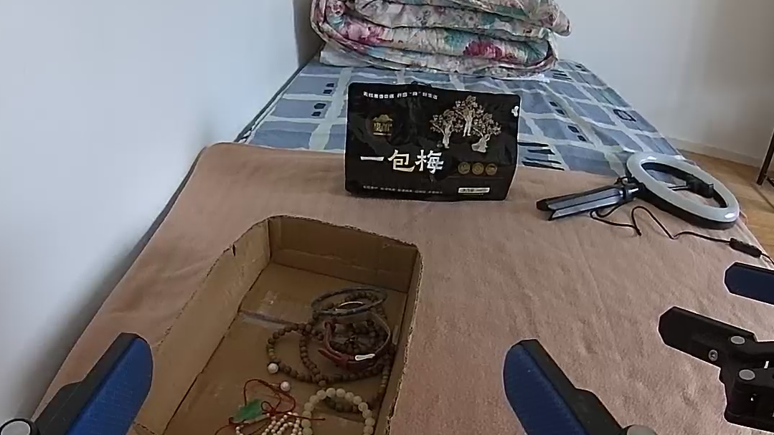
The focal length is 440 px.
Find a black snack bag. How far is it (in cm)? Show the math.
Pixel: (434, 141)
Endpoints: (429, 200), (434, 86)
Span in pixels = √((434 - 429)² + (200 - 86)²) = 114 px
Actual span ≈ 15.2 cm
Depth = focal length × actual span / span in pixels = 440 × 15.2 / 114 = 58.7 cm
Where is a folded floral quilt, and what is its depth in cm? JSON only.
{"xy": [437, 12], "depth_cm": 108.5}
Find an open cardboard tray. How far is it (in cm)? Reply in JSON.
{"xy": [208, 288], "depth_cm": 36.9}
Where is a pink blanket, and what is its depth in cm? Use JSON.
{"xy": [502, 281], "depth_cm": 45.3}
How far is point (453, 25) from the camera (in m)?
1.097
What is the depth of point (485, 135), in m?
0.552
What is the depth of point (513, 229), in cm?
53.2
